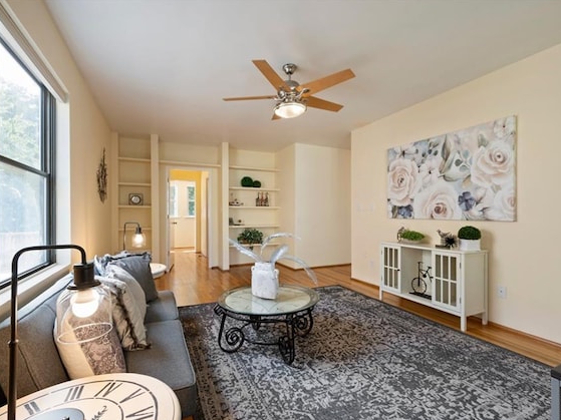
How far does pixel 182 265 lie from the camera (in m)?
6.02

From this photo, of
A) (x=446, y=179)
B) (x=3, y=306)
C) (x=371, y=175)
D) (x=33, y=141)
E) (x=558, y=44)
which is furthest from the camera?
(x=371, y=175)

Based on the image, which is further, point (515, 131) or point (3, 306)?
point (515, 131)

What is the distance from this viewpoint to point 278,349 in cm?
226

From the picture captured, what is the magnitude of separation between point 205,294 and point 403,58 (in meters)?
3.64

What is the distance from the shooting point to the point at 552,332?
2.37 metres

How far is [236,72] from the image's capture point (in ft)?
8.68

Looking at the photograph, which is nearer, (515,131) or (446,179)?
(515,131)

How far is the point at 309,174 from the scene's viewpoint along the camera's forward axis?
5.46 metres

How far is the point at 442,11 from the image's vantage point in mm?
1895

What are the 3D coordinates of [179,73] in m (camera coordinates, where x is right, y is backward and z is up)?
(-1.00, -2.66, 1.34)

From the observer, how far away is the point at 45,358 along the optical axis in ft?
3.41

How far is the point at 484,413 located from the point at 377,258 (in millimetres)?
2586

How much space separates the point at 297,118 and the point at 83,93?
258cm

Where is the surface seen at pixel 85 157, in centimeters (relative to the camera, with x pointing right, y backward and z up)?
(-199, -275, 53)

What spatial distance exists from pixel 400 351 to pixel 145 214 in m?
4.83

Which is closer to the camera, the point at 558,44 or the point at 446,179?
the point at 558,44

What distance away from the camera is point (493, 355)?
2158mm

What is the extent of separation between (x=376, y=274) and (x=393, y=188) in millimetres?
1300

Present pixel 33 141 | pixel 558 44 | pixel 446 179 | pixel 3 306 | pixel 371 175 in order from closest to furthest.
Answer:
pixel 3 306, pixel 33 141, pixel 558 44, pixel 446 179, pixel 371 175

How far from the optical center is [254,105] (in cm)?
345

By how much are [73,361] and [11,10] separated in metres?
1.73

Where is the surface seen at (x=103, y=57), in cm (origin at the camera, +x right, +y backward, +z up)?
(-155, -236, 134)
